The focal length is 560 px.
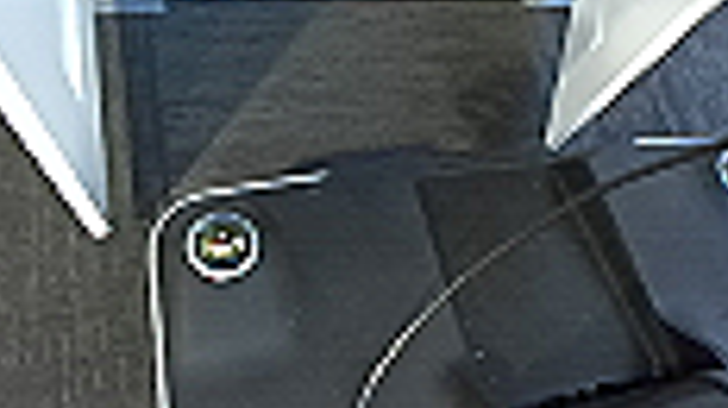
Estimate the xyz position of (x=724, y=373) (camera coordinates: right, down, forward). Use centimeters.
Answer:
(28.5, 13.4, 41.4)

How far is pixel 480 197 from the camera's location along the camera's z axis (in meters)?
0.584

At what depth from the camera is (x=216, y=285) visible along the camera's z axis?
439mm

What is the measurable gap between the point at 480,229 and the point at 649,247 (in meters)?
0.170

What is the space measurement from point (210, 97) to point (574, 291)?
0.552m

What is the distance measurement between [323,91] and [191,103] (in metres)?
0.186

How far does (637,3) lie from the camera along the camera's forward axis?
687 mm

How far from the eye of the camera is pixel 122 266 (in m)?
0.696

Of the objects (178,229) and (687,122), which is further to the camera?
(687,122)

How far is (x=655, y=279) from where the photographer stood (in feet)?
1.706

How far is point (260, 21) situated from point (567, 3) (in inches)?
22.66

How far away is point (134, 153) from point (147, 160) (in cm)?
1.7

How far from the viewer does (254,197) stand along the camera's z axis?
48.3 cm

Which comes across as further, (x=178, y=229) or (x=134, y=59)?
(x=134, y=59)

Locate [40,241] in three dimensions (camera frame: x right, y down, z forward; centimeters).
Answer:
(-37.4, 4.5, 68.7)

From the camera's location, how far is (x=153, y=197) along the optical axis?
2.420 ft

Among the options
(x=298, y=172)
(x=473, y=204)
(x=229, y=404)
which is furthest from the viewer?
(x=298, y=172)

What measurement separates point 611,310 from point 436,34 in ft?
1.924

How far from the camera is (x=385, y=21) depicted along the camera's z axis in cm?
93.6

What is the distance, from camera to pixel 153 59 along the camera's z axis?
81.4cm

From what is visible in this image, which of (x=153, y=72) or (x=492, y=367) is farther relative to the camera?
(x=153, y=72)

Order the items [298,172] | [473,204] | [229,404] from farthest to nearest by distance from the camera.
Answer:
[298,172]
[473,204]
[229,404]

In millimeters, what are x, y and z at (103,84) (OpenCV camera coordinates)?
(-340, -156, 781)
